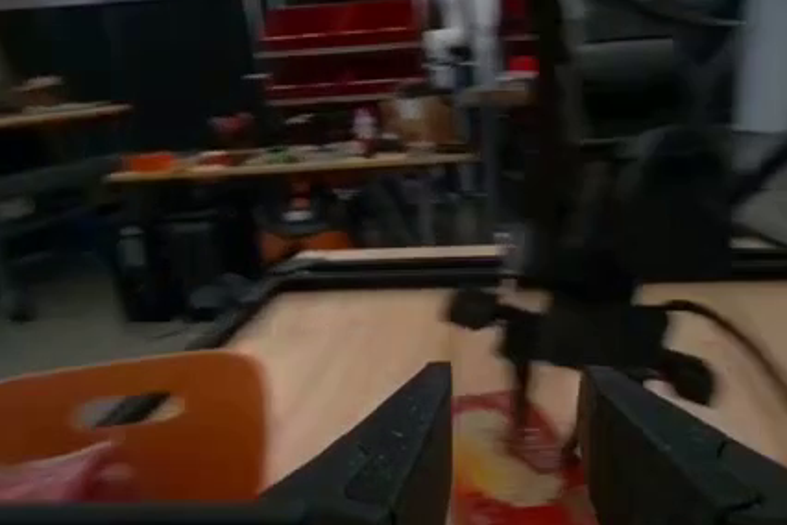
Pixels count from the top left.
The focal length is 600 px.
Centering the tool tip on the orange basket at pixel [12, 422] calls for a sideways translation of 278 mm to the left.
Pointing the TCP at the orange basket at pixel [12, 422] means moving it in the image down.
